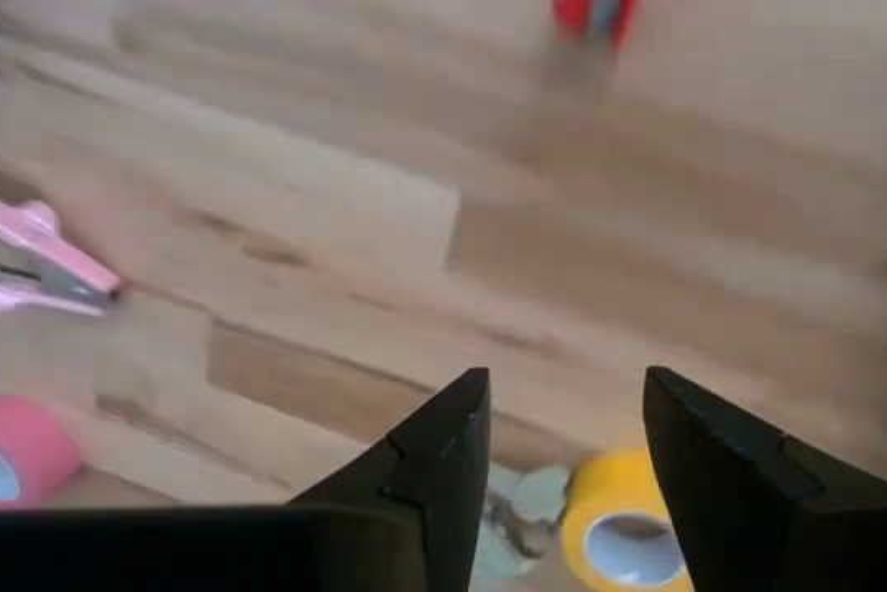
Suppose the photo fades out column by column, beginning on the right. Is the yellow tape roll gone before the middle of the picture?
yes
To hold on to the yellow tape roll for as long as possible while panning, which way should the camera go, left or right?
right
